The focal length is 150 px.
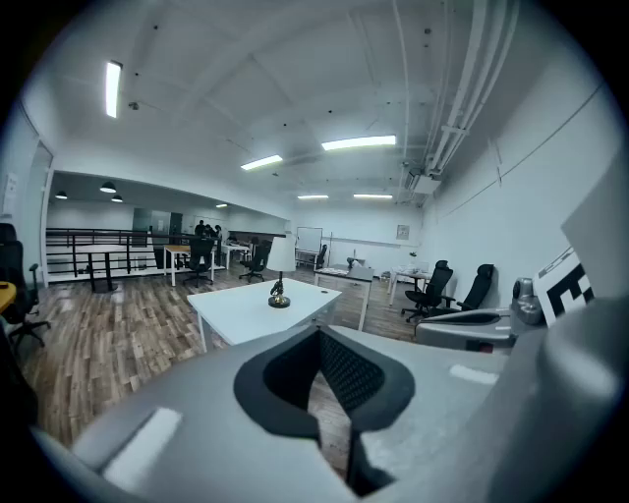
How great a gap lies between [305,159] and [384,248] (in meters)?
3.933

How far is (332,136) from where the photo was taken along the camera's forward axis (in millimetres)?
2644

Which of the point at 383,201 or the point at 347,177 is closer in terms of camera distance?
the point at 347,177

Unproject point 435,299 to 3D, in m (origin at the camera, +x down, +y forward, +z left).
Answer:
(0.757, 1.981, -1.974)

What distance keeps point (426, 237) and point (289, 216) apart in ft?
17.469

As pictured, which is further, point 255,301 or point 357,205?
point 357,205

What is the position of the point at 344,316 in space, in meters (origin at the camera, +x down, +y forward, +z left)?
(1.007, 2.208, -0.460)

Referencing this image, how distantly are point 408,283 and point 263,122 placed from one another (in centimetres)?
608.2

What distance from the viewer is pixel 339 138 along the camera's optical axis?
266.1 centimetres

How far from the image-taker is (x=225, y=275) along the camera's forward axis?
138.80 inches

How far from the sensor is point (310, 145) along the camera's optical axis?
10.094 ft

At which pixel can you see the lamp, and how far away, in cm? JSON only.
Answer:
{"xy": [279, 281], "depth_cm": 79.7}

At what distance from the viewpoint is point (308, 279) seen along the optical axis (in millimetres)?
4367

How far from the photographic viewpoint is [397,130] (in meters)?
2.042

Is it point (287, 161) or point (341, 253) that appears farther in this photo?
point (341, 253)

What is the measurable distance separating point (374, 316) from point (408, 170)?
3244 millimetres

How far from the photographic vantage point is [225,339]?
452mm

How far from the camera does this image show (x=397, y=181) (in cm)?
378.8
